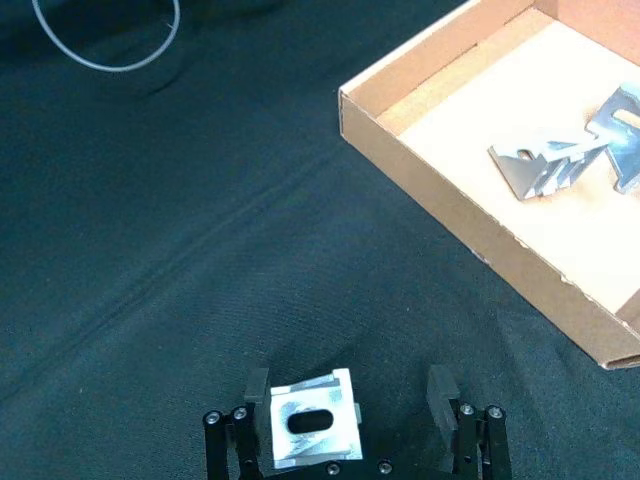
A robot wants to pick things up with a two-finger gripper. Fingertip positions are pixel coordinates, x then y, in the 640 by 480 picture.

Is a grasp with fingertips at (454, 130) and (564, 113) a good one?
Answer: No

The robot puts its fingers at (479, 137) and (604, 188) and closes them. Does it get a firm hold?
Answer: No

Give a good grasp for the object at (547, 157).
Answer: [[541, 149], [548, 219]]

